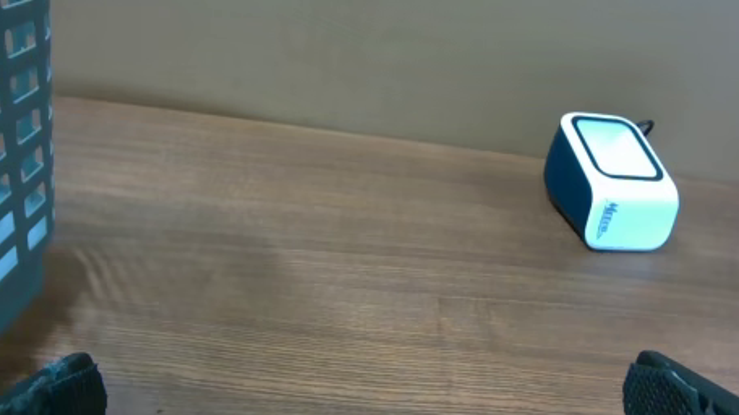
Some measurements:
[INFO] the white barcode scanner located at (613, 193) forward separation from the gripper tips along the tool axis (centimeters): 33.9
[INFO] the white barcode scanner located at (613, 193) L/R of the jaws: right
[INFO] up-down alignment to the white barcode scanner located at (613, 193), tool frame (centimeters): down 12.6
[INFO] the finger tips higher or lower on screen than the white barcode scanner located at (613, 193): lower
